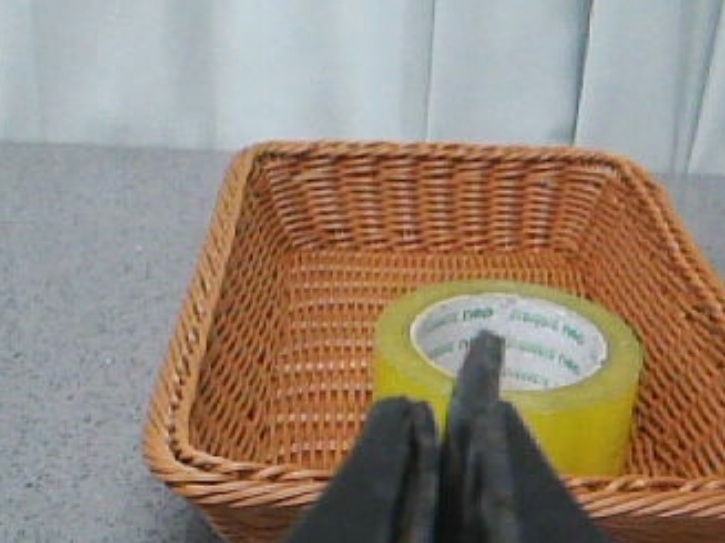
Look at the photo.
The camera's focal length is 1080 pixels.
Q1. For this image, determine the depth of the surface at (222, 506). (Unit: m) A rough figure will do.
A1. 0.35 m

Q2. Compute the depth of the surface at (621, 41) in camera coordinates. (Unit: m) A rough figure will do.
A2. 0.78 m

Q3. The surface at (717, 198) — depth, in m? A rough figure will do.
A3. 0.80 m

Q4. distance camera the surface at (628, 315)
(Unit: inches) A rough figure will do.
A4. 22 in

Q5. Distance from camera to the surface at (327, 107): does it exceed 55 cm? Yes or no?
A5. yes

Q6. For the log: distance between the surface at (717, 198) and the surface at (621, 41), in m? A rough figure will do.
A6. 0.14 m

